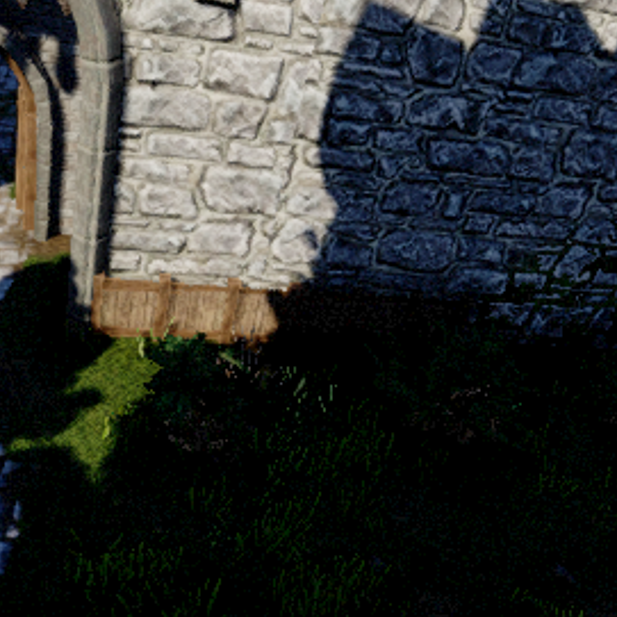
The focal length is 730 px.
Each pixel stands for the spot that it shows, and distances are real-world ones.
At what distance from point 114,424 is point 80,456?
0.53 meters

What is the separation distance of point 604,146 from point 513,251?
7.33 ft

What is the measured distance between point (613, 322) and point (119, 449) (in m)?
9.12

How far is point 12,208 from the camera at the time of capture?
13401 millimetres

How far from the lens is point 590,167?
36.5 ft

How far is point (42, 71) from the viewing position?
11.1 m

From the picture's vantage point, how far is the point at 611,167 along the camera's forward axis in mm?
11191

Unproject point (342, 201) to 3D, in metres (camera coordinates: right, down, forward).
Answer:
(0.54, -1.65, 10.72)

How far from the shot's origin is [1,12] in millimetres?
10583

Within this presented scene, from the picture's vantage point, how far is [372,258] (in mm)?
11508

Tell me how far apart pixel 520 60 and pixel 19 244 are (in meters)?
8.65

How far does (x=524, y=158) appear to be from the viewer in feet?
35.4

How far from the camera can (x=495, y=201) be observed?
11.2m

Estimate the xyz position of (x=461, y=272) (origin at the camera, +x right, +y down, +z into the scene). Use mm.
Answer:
(2584, -676, 12022)

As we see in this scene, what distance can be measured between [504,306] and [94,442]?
706cm

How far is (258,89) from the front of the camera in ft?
30.7

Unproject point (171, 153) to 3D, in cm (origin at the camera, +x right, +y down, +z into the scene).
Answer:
(-180, -213, 974)
